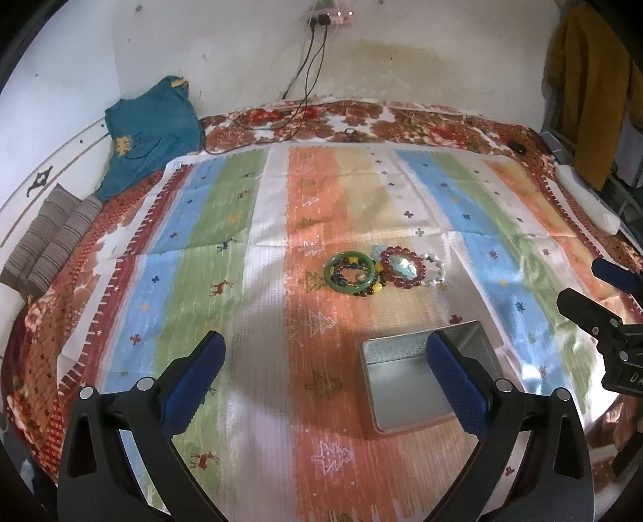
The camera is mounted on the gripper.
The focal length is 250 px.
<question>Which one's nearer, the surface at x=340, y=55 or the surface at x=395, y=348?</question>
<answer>It's the surface at x=395, y=348.</answer>
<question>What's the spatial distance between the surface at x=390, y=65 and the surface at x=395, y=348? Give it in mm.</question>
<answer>Straight line: 1024 millimetres.</answer>
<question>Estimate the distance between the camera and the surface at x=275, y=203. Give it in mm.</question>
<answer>Looks like 474 millimetres.</answer>
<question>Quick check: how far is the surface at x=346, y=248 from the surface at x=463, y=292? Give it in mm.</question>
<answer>Just about 198 millimetres.</answer>
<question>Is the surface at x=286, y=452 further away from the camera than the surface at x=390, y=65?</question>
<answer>No.</answer>
